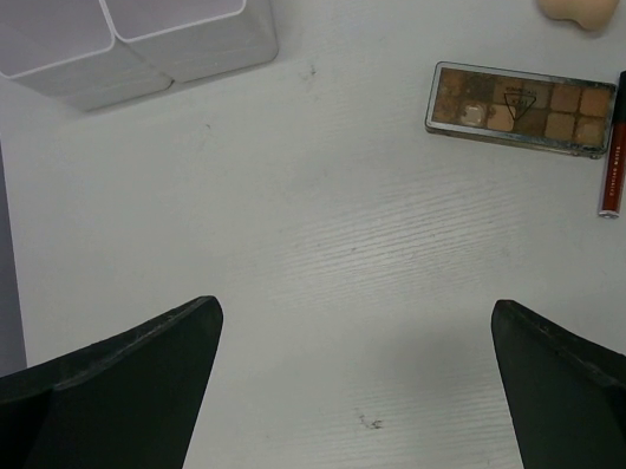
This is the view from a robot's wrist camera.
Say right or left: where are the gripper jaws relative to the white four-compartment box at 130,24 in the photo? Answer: right
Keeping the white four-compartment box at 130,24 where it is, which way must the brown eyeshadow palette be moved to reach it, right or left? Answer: left
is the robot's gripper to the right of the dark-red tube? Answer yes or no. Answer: no
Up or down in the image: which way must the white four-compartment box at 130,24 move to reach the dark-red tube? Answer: down
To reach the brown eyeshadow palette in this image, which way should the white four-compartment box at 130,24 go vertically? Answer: down
